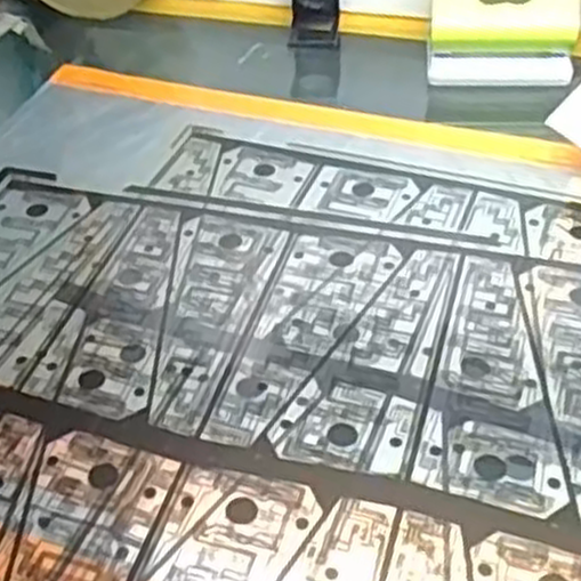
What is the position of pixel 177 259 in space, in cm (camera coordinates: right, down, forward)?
(-6.5, -1.8, 50.4)

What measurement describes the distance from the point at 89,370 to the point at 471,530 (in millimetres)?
200

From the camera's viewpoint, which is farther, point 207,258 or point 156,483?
point 207,258

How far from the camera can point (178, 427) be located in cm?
41.5

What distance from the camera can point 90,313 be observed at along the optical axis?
1.559ft

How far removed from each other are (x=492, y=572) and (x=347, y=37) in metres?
0.485

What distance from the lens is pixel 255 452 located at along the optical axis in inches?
15.83

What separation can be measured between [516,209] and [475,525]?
0.217 m

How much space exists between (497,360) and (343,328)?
7.8 centimetres

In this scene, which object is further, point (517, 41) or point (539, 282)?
point (517, 41)

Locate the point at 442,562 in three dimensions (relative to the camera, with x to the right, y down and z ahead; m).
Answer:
(0.061, 0.109, 0.359)

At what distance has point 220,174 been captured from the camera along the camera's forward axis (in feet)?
1.842

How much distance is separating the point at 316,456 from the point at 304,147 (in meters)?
0.248

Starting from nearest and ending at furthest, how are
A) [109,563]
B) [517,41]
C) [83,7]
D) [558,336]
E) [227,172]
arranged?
[109,563]
[558,336]
[227,172]
[517,41]
[83,7]

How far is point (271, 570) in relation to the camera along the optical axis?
361 millimetres

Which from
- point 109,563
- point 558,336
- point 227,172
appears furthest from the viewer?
point 227,172

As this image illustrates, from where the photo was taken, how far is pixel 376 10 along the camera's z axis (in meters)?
0.708

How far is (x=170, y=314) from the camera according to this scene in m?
0.471

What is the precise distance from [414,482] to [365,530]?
33 millimetres

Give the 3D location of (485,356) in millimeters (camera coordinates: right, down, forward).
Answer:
(95, 32, 437)

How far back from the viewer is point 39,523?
38.1cm

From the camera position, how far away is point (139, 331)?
1.518ft

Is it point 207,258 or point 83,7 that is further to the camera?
point 83,7
